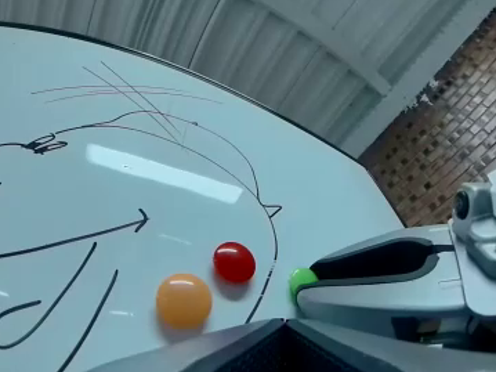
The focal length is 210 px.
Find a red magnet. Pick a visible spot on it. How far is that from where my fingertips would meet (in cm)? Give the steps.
Where the fingertips would meet: pixel (293, 312), depth: about 11.0 cm
Red magnet: pixel (234, 262), depth: about 12.7 cm
Forward = object depth - fingertip depth = 12.7 - 11.0 = 1.7 cm
Right of the fingertips: about -3.6 cm
Down from the fingertips: about -2.5 cm
Straight-line distance = sqrt(forward^2 + right^2 + down^2) = sqrt(1.7^2 + (-3.6)^2 + (-2.5)^2) = 4.7 cm
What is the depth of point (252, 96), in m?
1.431
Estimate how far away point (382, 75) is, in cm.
139.4
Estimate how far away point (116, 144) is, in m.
0.137
